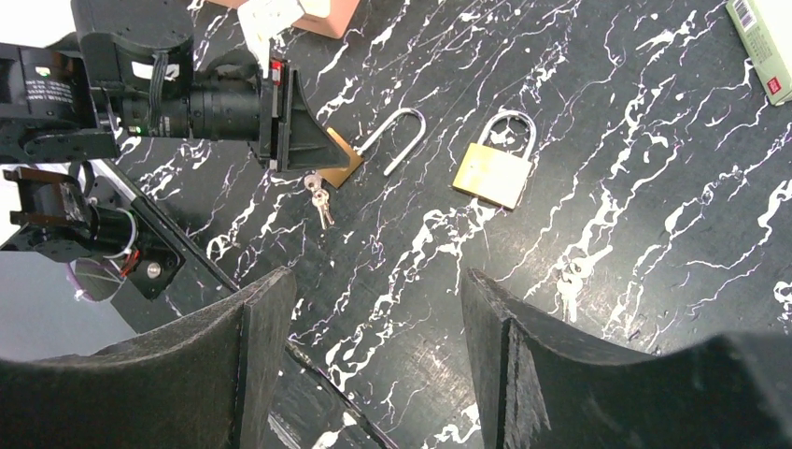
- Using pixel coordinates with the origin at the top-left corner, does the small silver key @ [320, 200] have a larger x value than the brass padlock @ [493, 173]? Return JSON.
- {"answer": "no"}
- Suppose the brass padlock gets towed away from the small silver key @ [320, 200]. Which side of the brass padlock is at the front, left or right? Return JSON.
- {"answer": "right"}
